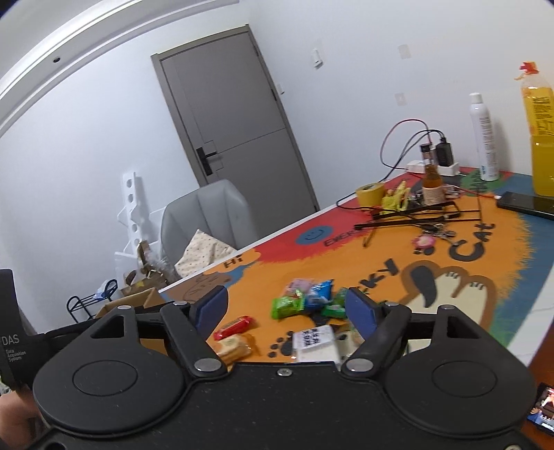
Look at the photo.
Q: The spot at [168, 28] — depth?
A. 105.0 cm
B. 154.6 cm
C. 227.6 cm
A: B
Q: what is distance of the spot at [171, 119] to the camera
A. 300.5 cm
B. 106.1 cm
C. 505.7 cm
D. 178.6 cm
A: D
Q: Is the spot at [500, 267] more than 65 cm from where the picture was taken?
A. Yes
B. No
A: B
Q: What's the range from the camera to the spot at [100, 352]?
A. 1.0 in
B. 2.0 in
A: B
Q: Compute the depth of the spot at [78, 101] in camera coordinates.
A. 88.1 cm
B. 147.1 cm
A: B
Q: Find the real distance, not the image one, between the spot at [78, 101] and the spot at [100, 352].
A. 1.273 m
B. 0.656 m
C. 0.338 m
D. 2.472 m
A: D
